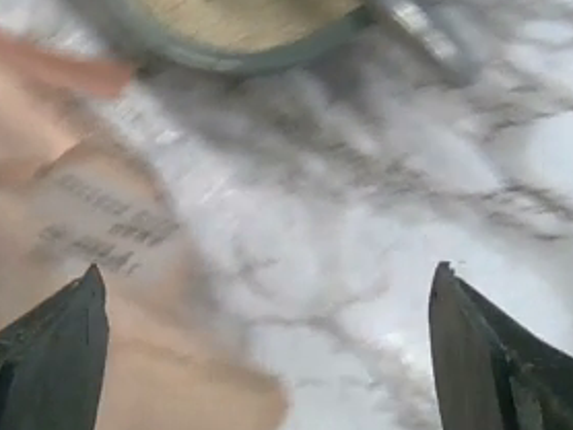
What distance separates the surface at 334,163 from the camera in inches?
14.4 in
which one closer to camera, the surface at 277,398 or the surface at 475,198?
the surface at 277,398
Find the distance between the surface at 454,134 and the camera. Measure in inches.
14.6 in
Measure the straight-line distance from the surface at 231,184 to the surface at 516,19. Measure in inches.
6.2 in
Which is at a greater distance from the camera, the surface at 40,371 or the surface at 516,19?
the surface at 516,19
What is the distance between the camera and the surface at 231,184 in inches?
14.3 in
I'd like to know the distance between the surface at 454,134 and the surface at 475,198. Measure in inches.
1.2 in
